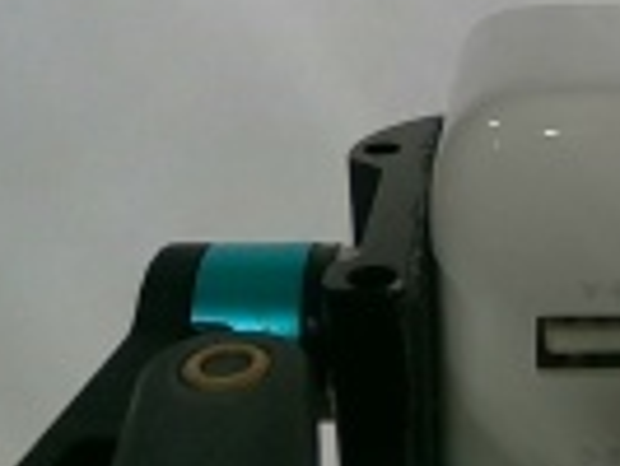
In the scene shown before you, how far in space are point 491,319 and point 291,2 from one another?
0.17m

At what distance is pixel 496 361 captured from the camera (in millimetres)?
90

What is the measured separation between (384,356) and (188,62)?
0.17 metres

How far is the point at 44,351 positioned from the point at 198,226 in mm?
46

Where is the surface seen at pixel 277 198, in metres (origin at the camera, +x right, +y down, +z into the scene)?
(-0.007, -0.008, 0.245)

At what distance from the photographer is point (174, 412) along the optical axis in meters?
0.07

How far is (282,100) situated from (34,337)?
7.9cm

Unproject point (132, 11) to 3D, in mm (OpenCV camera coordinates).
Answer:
(-40, -52, 247)

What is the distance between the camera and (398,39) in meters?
0.24

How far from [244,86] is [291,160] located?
0.82 inches

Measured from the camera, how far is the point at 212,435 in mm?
69

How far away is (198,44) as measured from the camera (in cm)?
24.6

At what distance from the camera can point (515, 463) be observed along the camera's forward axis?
0.304 ft

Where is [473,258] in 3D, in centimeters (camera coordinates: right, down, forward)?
(1.4, 0.2, 8.8)

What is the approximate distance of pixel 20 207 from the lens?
0.820 feet

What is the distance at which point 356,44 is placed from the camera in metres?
0.24

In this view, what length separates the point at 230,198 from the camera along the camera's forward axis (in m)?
0.25
